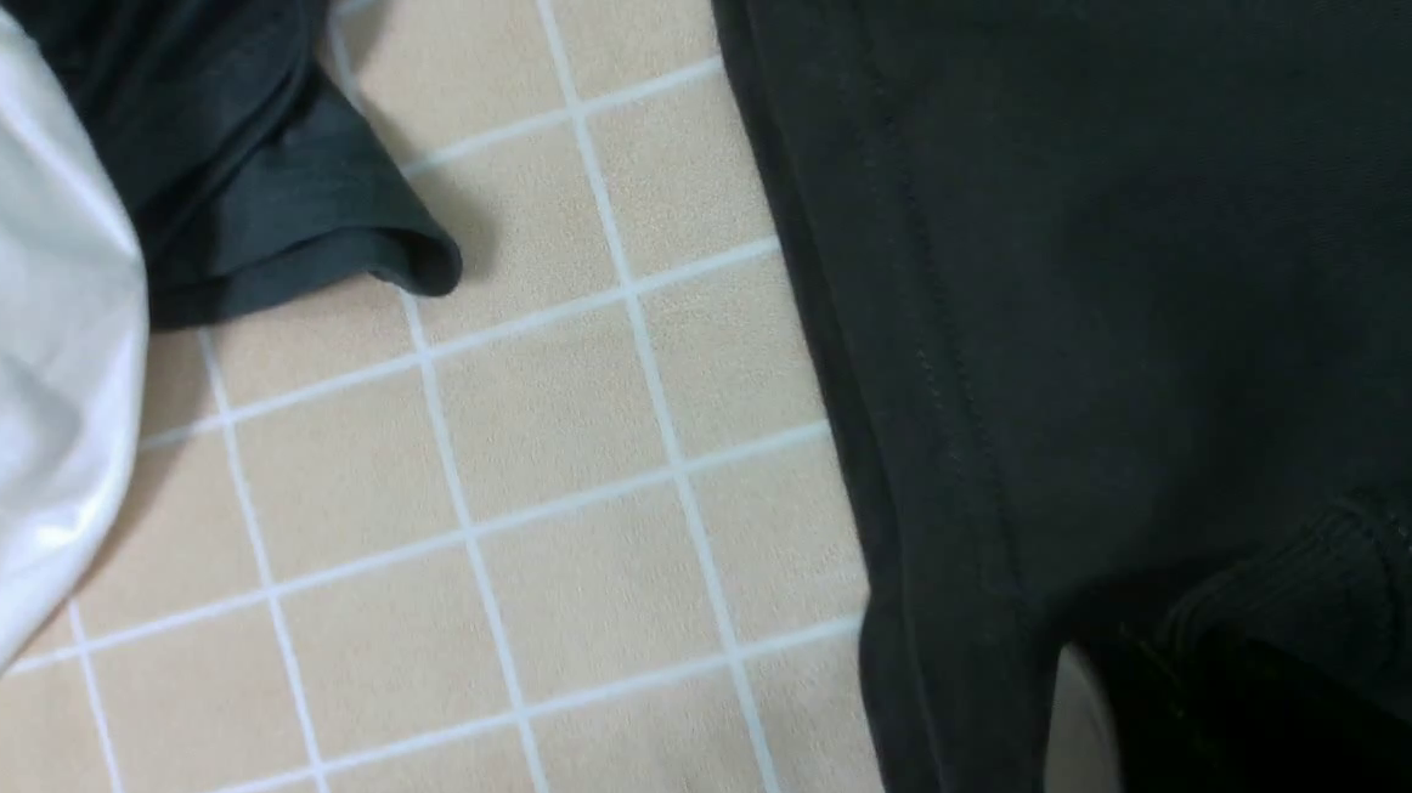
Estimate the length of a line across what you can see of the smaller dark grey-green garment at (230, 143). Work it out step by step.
Physical size: about 5.0 cm
Endpoints: (120, 196), (340, 91)
Size in the image = sqrt((340 - 120)^2 + (196 - 91)^2) = 244 px
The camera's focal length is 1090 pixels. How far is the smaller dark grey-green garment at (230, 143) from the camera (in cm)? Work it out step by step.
Distance from the camera = focal length * physical size / size in the image = 1090 * 5.0 / 244 = 22.3 cm
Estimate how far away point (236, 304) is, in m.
0.236
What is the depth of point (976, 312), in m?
0.204
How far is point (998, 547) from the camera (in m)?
0.202
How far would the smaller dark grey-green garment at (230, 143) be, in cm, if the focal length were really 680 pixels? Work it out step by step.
Distance from the camera = focal length * physical size / size in the image = 680 * 5.0 / 244 = 13.9 cm
